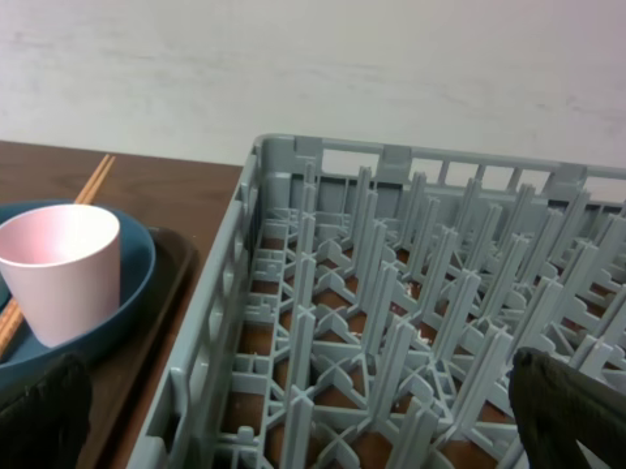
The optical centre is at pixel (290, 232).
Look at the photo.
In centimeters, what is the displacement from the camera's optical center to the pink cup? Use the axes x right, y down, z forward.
[-17.0, 1.0, 30.4]

